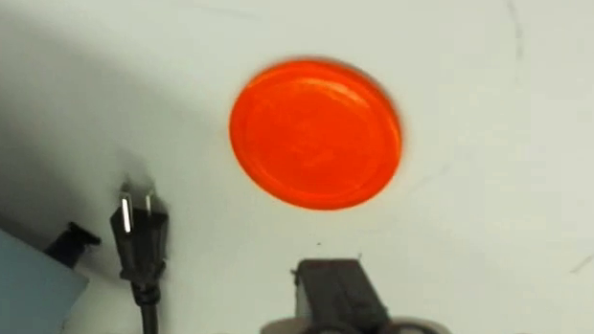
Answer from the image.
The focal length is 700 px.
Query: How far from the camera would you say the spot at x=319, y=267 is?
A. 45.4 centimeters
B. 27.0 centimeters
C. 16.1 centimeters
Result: C
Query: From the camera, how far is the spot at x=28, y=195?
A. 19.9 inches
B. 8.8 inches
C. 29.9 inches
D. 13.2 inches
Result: D
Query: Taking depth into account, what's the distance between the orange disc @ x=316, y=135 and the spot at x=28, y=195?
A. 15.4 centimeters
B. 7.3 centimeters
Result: A
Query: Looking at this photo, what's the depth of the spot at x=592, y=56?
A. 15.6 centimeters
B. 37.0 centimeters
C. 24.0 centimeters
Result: C
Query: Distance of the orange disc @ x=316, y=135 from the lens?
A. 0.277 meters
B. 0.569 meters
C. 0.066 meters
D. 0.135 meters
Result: A
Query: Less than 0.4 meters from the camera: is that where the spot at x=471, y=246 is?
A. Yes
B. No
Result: A
